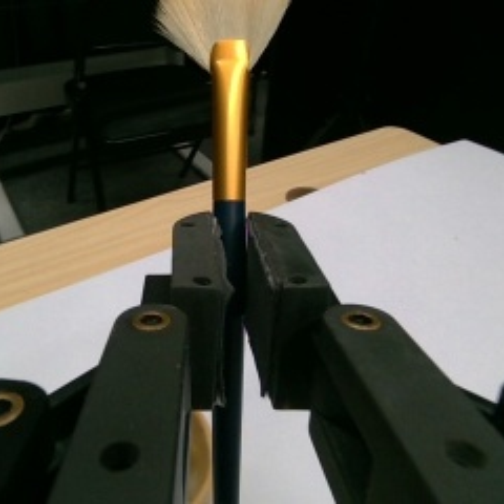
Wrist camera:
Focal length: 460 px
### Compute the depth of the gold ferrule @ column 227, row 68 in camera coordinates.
It's about 9.1 cm away.

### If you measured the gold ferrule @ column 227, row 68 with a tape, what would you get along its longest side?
I'd say 3.2 cm.

